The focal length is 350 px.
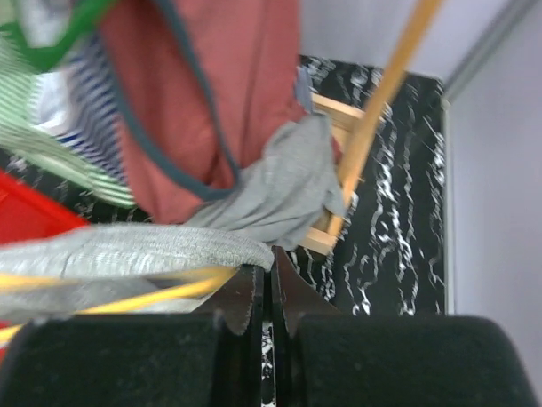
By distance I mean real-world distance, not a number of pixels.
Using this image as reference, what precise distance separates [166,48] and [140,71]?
38 millimetres

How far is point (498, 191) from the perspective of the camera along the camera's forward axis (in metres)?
0.481

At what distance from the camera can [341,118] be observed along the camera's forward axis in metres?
0.585

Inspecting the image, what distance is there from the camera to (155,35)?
27.8cm

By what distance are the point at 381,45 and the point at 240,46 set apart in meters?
0.372

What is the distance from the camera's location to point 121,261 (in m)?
0.128

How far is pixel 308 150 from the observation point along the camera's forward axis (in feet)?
1.514

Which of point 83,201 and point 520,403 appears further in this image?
point 83,201

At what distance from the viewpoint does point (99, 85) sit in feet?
0.989

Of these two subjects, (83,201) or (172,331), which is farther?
(83,201)

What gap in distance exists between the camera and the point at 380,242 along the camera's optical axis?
1.788ft

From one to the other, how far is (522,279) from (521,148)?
0.169 meters

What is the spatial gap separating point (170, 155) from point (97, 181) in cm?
22.2

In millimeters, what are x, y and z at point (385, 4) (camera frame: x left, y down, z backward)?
(-183, -317, -554)

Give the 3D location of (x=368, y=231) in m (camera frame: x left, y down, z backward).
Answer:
(-0.154, 0.044, -0.550)

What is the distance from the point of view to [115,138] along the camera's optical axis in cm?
34.0

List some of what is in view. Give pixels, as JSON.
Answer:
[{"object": "yellow hanger wire", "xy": [137, 302]}, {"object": "grey strap", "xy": [117, 248]}]

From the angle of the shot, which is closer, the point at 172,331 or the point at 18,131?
the point at 172,331
